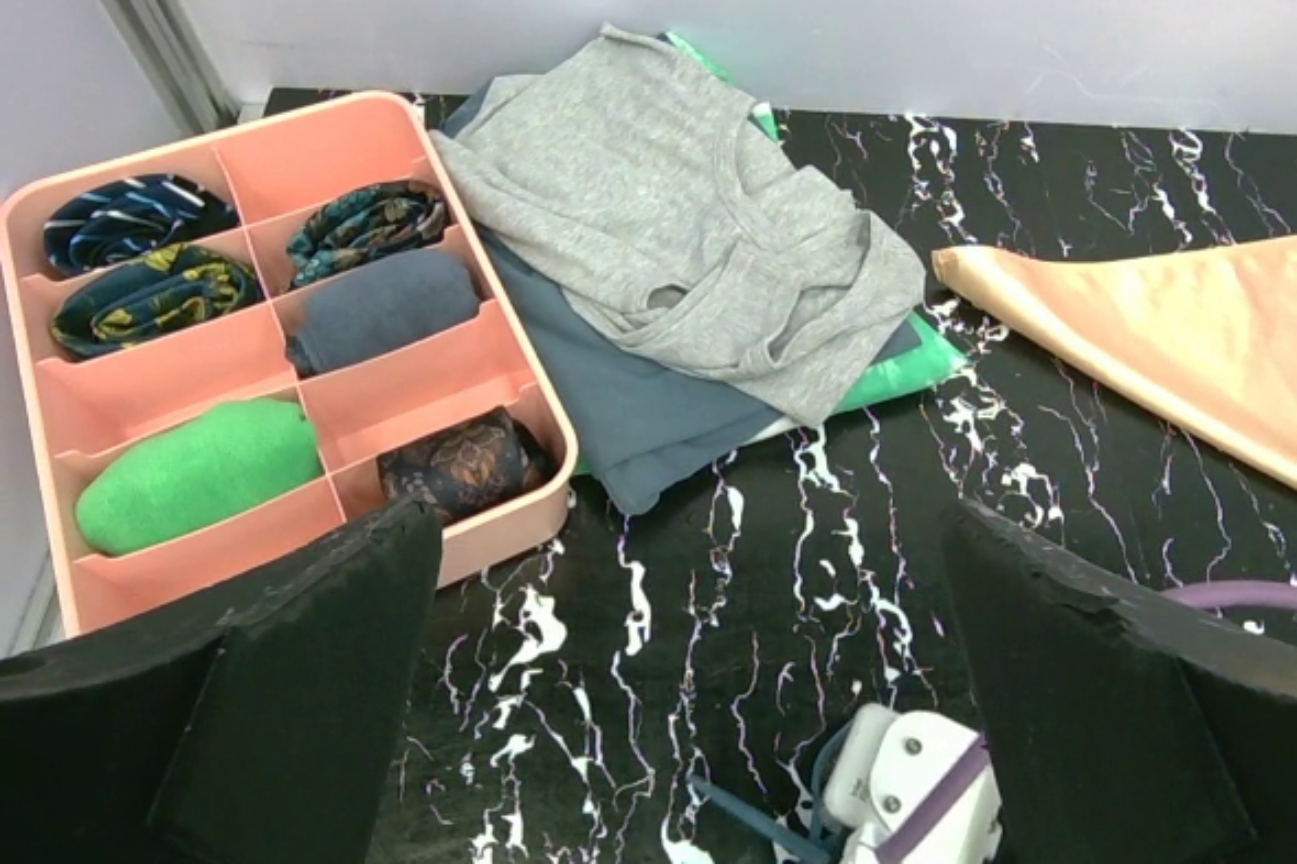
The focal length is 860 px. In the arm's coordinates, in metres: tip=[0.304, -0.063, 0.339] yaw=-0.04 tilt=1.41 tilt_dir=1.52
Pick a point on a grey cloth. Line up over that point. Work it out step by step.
Grey cloth: at (726, 264)
Where the gripper would land: (655, 783)
Error right in the picture ≈ 0.030 m
Error up in the picture ≈ 0.285 m
Picture right, in the arm's axes = (cos(yaw), sin(yaw)) = (cos(-0.04), sin(-0.04)) = (0.999, -0.040)
Picture up, in the arm's axes = (-sin(yaw), cos(yaw)) = (0.040, 0.999)
Move = error right × picture right + error up × picture up = 0.030 × (0.999, -0.040) + 0.285 × (0.040, 0.999) = (0.041, 0.284) m
Goal = tip + move = (0.304, -0.063) + (0.041, 0.284) = (0.345, 0.221) m
Length of the move = √(0.041² + 0.284²) = 0.287 m
Lined up to begin with (within 0.02 m)? 0.287 ≥ 0.02, so no
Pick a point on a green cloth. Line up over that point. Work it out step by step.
Green cloth: at (242, 456)
Where the gripper would land: (655, 783)
Error right in the picture ≈ -0.207 m
Error up in the picture ≈ 0.131 m
Picture right, in the arm's axes = (cos(yaw), sin(yaw)) = (cos(-0.04), sin(-0.04)) = (0.999, -0.040)
Picture up, in the arm's axes = (-sin(yaw), cos(yaw)) = (0.040, 0.999)
Move = error right × picture right + error up × picture up = -0.207 × (0.999, -0.040) + 0.131 × (0.040, 0.999) = (-0.202, 0.139) m
Goal = tip + move = (0.304, -0.063) + (-0.202, 0.139) = (0.102, 0.076) m
Length of the move = √((-0.202)² + 0.139²) = 0.245 m
Lined up to begin with (within 0.02 m)? 0.245 ≥ 0.02, so no
